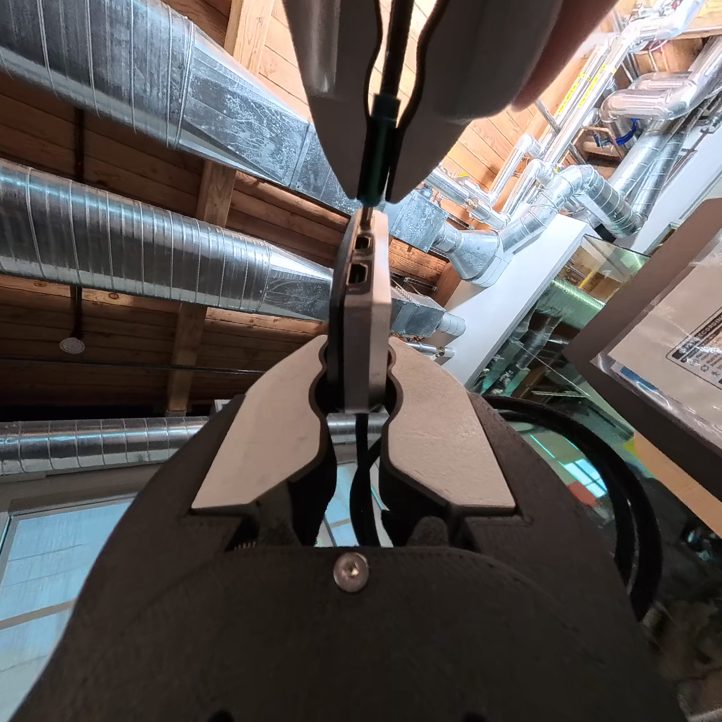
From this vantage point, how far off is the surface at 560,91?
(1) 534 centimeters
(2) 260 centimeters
2
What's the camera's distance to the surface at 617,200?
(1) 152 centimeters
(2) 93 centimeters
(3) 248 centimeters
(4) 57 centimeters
3
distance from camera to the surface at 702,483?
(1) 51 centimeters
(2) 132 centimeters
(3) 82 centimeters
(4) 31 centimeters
4
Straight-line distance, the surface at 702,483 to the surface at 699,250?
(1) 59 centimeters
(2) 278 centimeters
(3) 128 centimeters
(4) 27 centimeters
4
